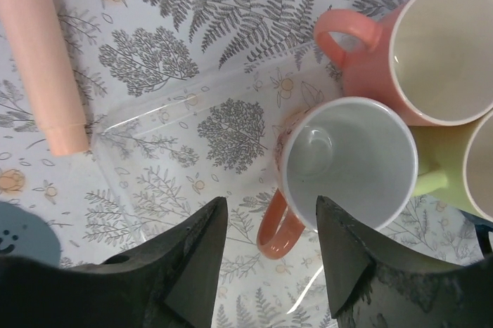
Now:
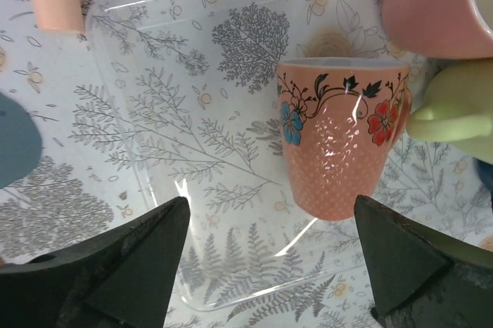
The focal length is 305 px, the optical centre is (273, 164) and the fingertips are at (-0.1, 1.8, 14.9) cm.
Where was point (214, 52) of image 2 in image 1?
[201, 144]
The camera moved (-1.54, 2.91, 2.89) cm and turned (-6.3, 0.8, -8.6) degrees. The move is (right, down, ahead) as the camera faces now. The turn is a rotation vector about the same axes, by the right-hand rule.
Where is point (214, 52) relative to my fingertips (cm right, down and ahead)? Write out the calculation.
Same point in image 1: (201, 144)
Lens distortion: small
Without the rotation = (201, 144) rotated by (6.3, -0.8, 8.6) degrees = (202, 99)
Parallax in y = 99 - 52 = 47 px
Pixels from centre = 99 - 164 = -65 px
Depth = (focal length * move down - pixels from centre * move ahead) / parallax = (305 * 2.91 - (-65) * 2.89) / 47 = (887.55 - (-187.85)) / 47 = 1075.4 / 47 = 22.9 cm
Right of the camera = (x - centre x) * depth / focal length = (214 - 273) * 22.9 / 305 = -4.4 cm
Down from the camera = (y - centre y) * depth / focal length = (52 - 164) * 22.9 / 305 = -8.4 cm
From the fingertips = (right, down, depth) - fingertips = (-4.4, -8.4, 22.9) - (-0.1, 1.8, 14.9) = (-4.3, -10.2, 8.0) cm
Between the fingers? no
